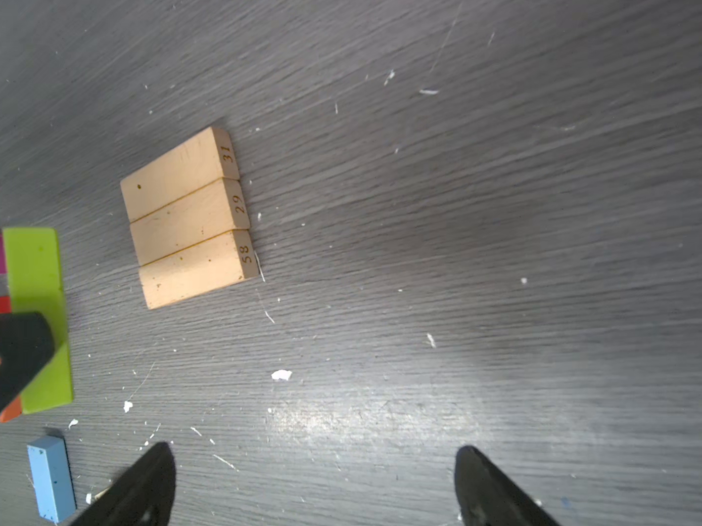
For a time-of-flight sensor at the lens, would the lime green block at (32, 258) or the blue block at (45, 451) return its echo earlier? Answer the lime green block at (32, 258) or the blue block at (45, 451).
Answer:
The lime green block
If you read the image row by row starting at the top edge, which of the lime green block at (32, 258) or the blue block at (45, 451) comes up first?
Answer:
The lime green block
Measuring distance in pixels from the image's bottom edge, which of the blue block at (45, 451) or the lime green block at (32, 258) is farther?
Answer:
The lime green block
